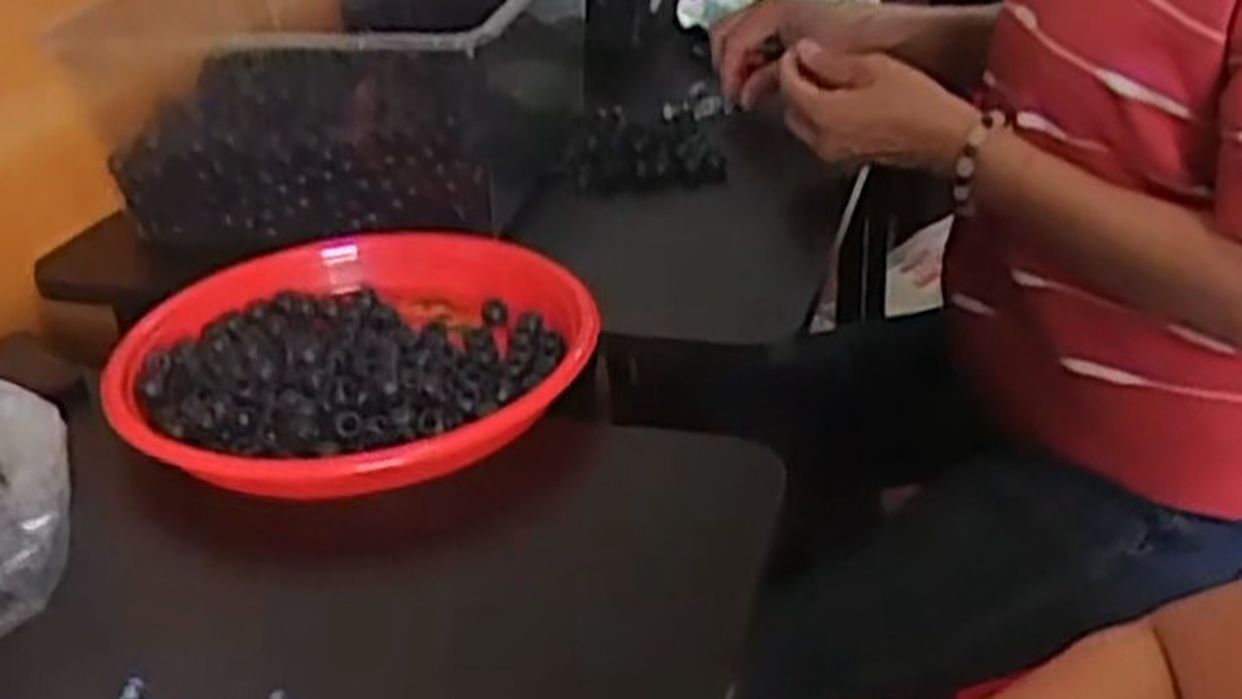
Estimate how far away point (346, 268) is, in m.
0.634
